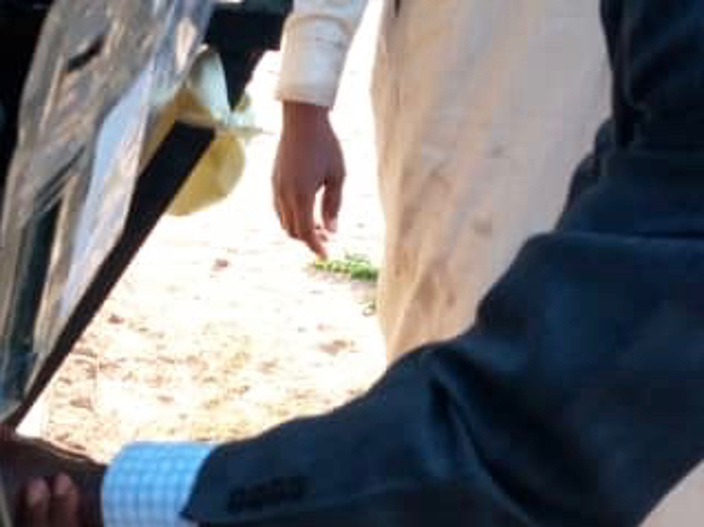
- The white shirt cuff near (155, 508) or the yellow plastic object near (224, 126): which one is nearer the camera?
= white shirt cuff
